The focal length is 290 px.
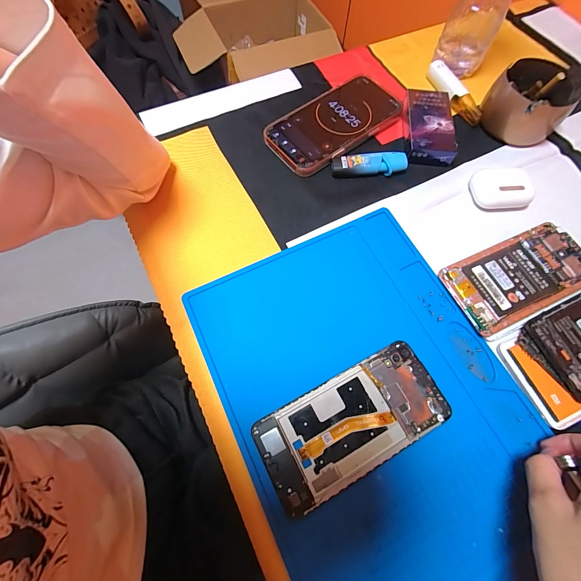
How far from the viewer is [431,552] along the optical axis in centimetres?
20.2

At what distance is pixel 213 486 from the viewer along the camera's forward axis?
0.402 m

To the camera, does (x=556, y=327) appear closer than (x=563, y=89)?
Yes

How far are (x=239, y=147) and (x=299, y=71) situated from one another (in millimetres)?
163

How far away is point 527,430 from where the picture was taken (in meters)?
0.233

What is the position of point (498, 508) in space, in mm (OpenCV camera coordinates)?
(155, 163, 214)

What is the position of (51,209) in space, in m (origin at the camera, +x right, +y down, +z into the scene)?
(-0.185, -0.063, 0.222)

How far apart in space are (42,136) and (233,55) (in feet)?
2.256

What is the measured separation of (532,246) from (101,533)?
522 millimetres

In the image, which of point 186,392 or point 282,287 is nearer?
point 282,287

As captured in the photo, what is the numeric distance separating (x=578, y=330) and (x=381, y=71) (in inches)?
15.12

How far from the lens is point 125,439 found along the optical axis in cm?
37.8

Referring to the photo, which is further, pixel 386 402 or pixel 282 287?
pixel 282 287

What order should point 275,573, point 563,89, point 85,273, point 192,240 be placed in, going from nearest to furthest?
point 275,573
point 192,240
point 563,89
point 85,273

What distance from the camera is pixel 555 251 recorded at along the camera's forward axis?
0.278 metres

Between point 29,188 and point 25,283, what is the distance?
1.167 meters

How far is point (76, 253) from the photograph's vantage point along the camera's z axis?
111.5cm

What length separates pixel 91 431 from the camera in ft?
1.252

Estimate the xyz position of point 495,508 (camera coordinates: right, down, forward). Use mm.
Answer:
(153, 163, 214)

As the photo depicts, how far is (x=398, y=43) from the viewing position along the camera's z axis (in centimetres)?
42.1

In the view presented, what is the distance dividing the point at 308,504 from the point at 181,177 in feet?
1.096

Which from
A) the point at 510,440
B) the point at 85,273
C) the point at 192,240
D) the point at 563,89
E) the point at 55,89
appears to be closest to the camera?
the point at 55,89

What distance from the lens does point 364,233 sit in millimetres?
295
